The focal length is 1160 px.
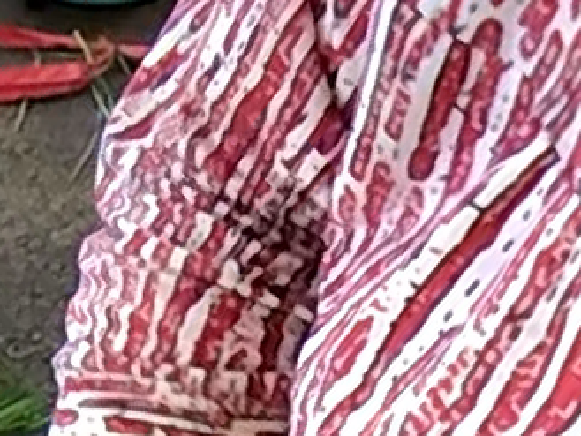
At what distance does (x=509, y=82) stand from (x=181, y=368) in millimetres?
107

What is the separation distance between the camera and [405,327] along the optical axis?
0.767ft

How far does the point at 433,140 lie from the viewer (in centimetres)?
23.9

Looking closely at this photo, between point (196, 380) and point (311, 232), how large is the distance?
0.053m

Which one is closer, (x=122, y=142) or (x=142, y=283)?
(x=142, y=283)

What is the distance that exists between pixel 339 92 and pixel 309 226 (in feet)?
0.146

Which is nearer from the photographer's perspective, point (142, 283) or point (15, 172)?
point (142, 283)

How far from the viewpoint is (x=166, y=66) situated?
32.9 centimetres

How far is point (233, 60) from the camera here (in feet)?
0.925

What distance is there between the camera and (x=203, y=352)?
0.936 ft

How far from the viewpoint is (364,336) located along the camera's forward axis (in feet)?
0.785

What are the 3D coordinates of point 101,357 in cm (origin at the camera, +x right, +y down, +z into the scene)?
(-4.7, 3.5, 28.7)

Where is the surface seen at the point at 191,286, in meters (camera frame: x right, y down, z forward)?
(-0.025, 0.017, 0.291)

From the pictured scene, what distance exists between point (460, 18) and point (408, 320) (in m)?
0.059

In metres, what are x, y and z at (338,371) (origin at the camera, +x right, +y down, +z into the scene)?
(0.010, 0.032, 0.244)

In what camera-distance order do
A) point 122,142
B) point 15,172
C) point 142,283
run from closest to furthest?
point 142,283 → point 122,142 → point 15,172

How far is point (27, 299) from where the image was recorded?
110.1 centimetres

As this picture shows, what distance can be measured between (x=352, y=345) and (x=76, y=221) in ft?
3.286

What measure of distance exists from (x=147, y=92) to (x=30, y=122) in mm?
1087

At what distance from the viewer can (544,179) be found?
21.3 cm

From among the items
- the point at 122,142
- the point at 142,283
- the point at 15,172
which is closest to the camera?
the point at 142,283

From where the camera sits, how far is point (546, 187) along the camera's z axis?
212mm
